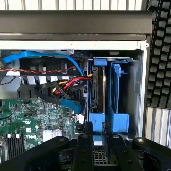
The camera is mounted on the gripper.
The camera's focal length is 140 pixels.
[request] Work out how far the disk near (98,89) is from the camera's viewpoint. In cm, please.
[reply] 19.4
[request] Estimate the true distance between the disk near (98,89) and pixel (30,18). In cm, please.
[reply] 12.2
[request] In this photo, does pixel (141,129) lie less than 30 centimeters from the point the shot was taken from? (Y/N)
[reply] Y
